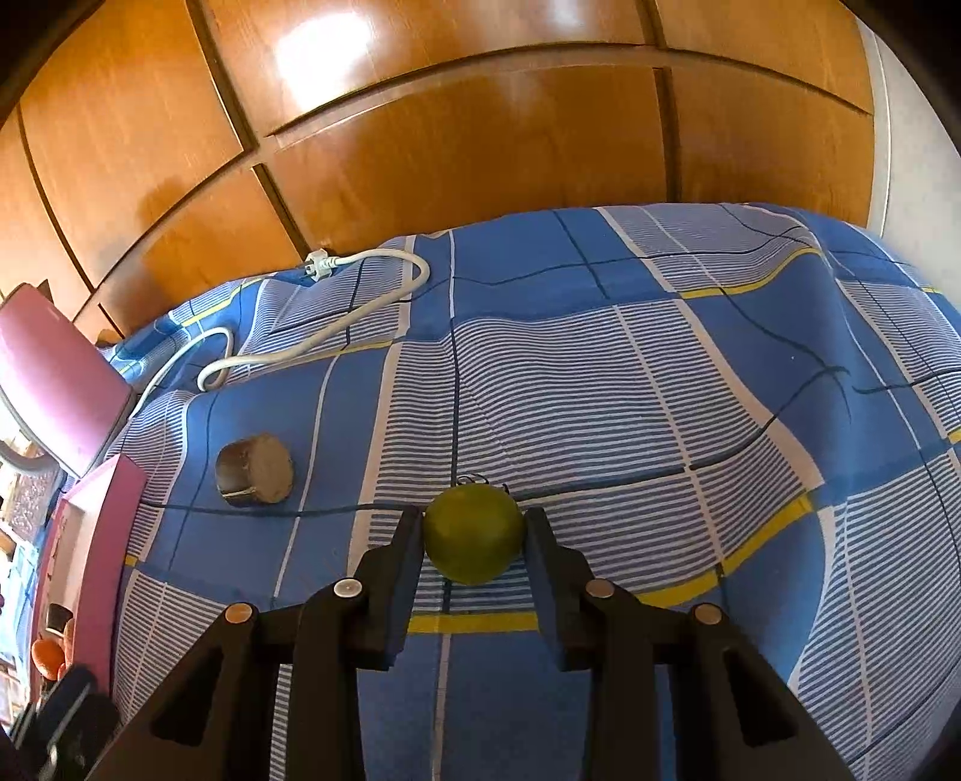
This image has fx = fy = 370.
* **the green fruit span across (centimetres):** 3.3
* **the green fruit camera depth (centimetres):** 10.5
